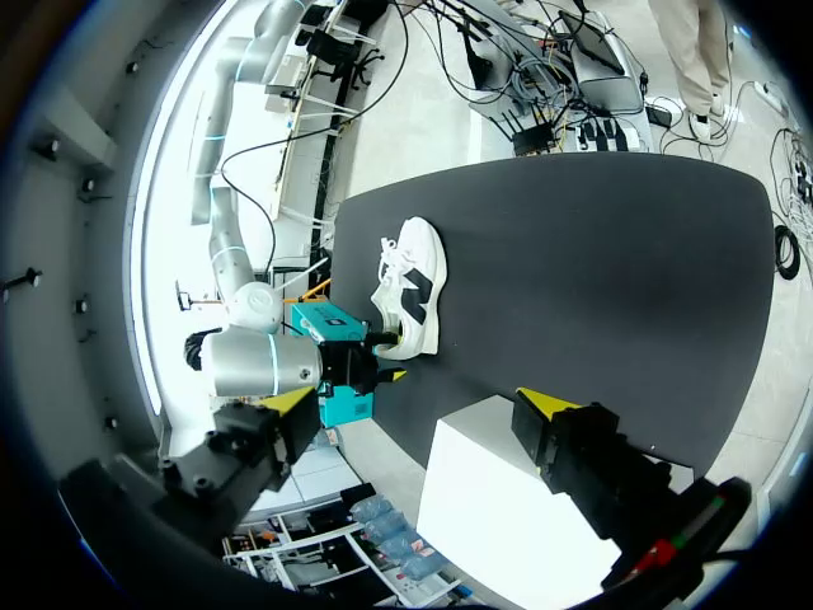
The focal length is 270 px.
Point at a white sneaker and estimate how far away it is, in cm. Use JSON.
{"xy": [404, 298], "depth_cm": 49.2}
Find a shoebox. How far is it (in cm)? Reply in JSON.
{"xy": [320, 320], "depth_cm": 78.0}
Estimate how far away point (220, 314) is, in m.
2.679
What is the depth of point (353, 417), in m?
0.739
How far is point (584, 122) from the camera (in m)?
0.724
